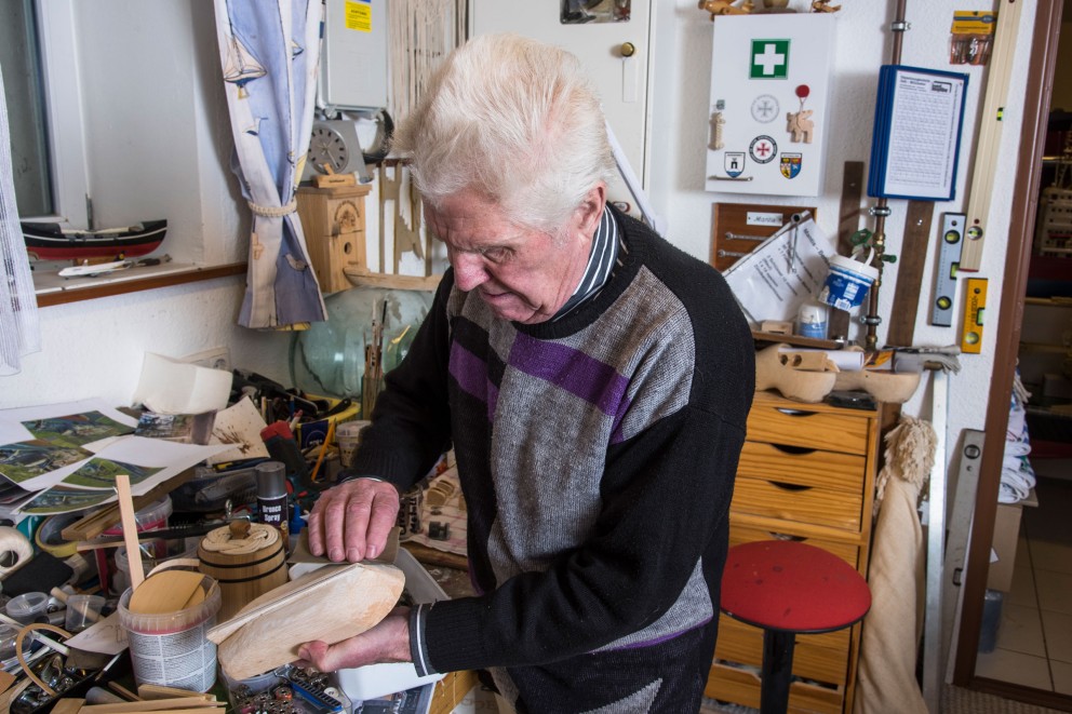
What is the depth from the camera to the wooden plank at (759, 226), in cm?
261.9
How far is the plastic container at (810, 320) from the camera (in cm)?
246.3
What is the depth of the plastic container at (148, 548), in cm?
138.1
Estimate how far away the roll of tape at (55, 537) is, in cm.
140.0
